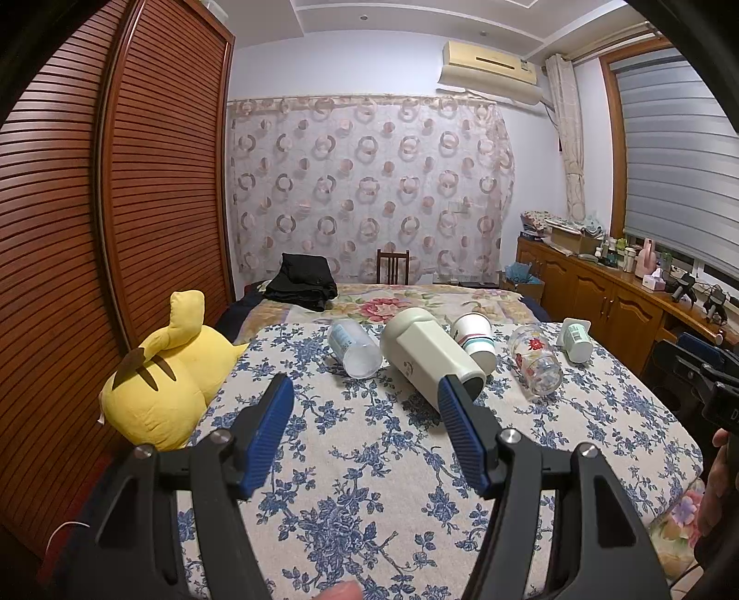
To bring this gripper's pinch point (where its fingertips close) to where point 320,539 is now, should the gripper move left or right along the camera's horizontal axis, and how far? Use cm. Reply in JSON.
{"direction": "left", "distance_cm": 3.8}

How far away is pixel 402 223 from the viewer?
6.915ft

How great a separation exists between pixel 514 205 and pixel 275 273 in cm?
206.4

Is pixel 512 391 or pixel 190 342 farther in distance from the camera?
pixel 190 342

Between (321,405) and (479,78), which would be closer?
(321,405)

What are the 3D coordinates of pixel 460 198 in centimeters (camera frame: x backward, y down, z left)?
(-201.7, -84.3, -72.0)

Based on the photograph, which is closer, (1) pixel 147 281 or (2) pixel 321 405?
(2) pixel 321 405

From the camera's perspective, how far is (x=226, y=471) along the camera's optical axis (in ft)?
0.202

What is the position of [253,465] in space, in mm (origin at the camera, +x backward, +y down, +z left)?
(-69, 46, 33)

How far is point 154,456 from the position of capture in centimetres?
5.6

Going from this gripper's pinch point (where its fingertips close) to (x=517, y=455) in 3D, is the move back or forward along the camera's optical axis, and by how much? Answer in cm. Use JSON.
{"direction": "back", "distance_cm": 6.7}

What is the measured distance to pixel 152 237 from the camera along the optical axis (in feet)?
2.243

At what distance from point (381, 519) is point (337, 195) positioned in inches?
82.89

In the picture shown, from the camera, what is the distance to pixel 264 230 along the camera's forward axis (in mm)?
2087

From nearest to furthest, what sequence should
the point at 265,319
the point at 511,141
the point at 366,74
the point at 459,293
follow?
the point at 265,319 → the point at 459,293 → the point at 366,74 → the point at 511,141

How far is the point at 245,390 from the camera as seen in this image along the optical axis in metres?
0.343

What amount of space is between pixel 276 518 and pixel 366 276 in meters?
2.112

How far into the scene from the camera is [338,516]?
0.627 feet

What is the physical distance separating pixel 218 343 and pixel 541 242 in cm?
220.2

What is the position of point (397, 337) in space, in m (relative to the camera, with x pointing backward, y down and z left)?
(-0.356, 0.039, -0.037)

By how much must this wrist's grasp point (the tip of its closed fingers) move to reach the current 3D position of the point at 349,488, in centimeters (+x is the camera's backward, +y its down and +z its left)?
(-8.9, 13.0, 1.6)

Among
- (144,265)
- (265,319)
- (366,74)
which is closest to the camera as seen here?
(144,265)

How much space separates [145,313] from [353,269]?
168.7 cm

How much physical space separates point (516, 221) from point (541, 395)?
2.211m

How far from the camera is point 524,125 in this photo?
1769mm

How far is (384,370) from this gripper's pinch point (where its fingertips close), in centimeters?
27.7

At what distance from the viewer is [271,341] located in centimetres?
46.7
